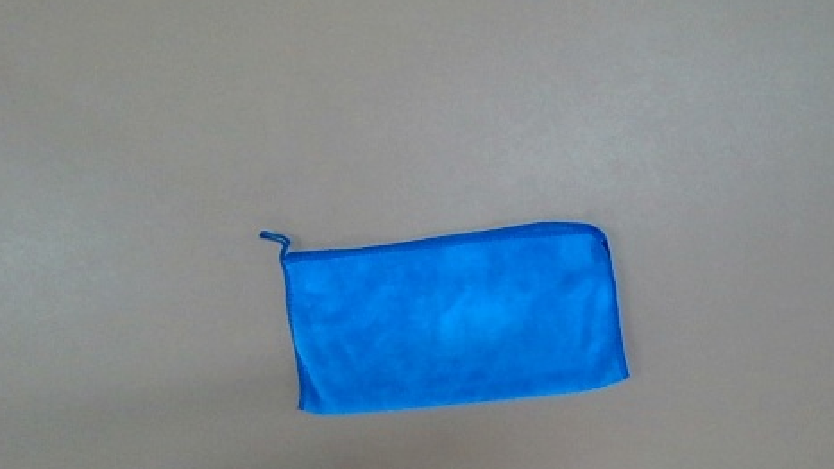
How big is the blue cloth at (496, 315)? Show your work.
Physical span ≈ 29.5 cm
Endpoints: (290, 323), (617, 311)
Apparent span = √((617 − 290)² + (323 − 311)²) = 327 px
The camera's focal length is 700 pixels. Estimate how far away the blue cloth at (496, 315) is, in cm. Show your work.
Distance = focal length × physical span ÷ apparent span = 700 × 29.5 ÷ 327 = 63.1 cm
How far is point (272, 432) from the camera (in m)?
0.642
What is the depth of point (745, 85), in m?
0.594
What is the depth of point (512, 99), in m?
0.598
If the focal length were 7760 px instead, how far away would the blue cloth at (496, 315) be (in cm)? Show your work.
Distance = focal length × physical span ÷ apparent span = 7760 × 29.5 ÷ 327 = 700.1 cm
